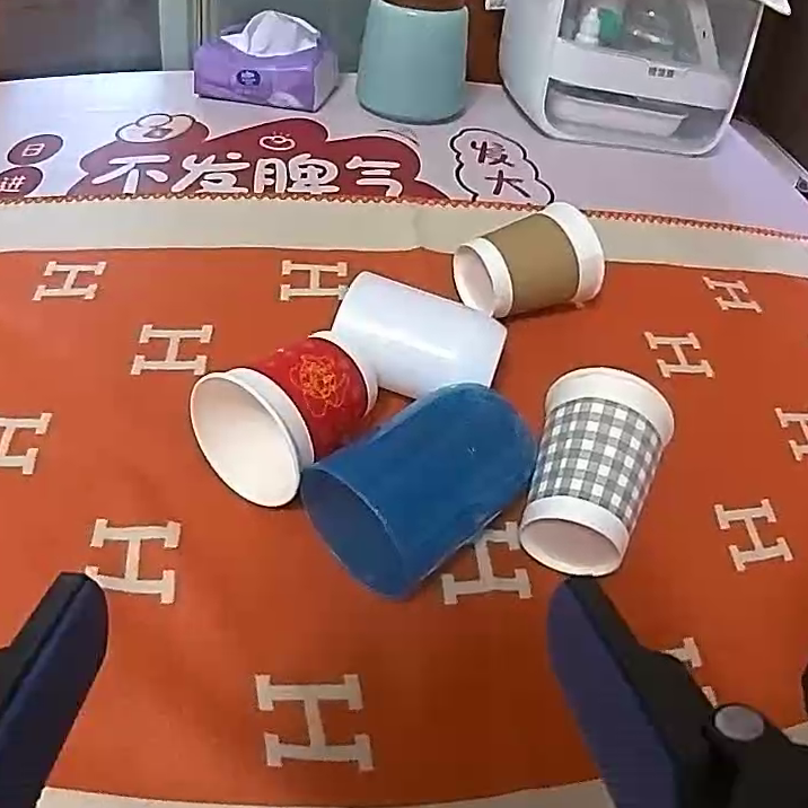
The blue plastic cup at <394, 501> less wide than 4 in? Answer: yes
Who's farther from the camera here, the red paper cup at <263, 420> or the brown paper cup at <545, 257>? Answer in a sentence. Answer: Of the red paper cup at <263, 420> and the brown paper cup at <545, 257>, the more distant from the viewpoint is the brown paper cup.
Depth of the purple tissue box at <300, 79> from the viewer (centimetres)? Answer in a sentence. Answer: From the viewpoint of this photo, the purple tissue box at <300, 79> is 67.7 cm away.
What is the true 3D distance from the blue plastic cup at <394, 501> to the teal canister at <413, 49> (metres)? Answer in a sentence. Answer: Taking depth into account, the blue plastic cup at <394, 501> and the teal canister at <413, 49> are 0.518 m apart.
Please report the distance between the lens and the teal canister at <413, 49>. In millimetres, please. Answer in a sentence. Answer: The teal canister at <413, 49> appears at a camera distance of 636 mm.
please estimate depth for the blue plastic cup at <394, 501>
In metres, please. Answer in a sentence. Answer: The range from the camera to the blue plastic cup at <394, 501> is 0.301 m.
